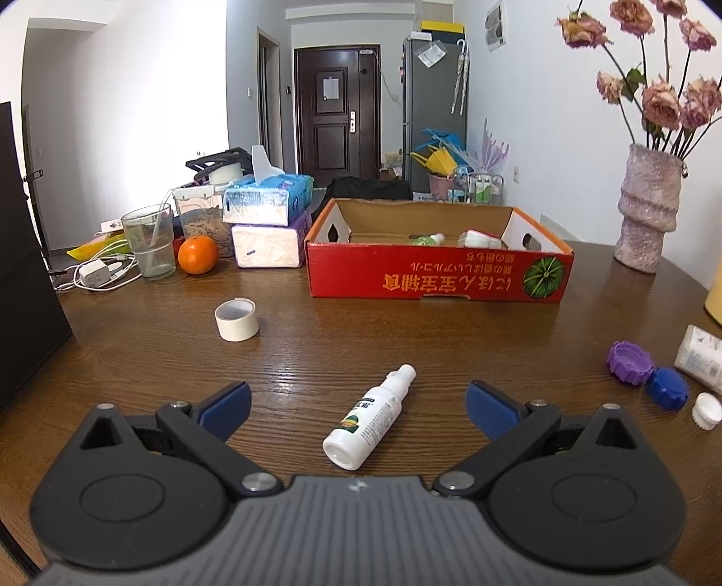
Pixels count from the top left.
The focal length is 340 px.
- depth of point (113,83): 6.5 ft.
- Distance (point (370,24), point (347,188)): 11.4 ft.
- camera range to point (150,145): 7.5 ft.
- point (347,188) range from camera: 5.7 ft.
